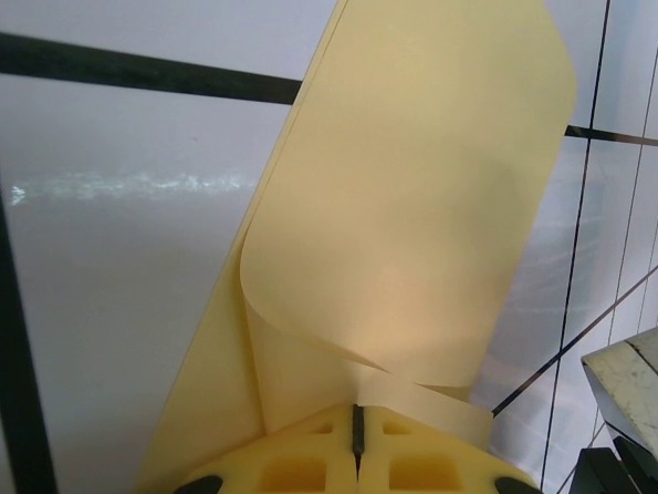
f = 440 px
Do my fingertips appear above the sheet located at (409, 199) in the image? No.
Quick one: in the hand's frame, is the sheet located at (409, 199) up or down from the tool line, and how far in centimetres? The sheet located at (409, 199) is 4.2cm up.
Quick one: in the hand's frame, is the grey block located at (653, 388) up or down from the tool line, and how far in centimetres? The grey block located at (653, 388) is 2.0cm up.
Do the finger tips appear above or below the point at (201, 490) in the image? In the image, the finger tips are above the point at (201, 490).
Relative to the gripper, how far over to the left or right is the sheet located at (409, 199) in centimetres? For the sheet located at (409, 199): 1.1cm to the right.
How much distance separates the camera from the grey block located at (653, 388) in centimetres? The grey block located at (653, 388) sits about 7.6cm away.
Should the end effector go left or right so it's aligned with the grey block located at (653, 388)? Right, I think.
